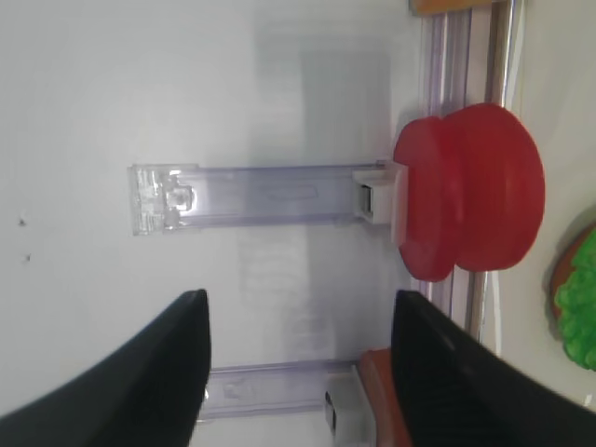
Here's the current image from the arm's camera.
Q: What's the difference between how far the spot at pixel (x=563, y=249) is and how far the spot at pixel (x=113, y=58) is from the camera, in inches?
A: 2.0 inches.
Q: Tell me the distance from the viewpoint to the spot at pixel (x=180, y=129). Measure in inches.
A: 10.0 inches.
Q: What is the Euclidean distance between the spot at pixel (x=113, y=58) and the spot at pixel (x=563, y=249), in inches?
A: 11.4 inches.
